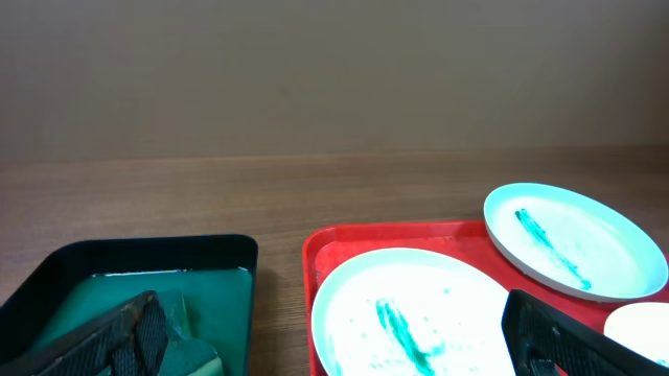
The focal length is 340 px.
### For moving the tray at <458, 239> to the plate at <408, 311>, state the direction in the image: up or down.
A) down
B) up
A

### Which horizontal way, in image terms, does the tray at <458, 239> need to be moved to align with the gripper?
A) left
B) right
A

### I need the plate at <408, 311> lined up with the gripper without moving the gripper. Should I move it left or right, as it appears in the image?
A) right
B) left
B

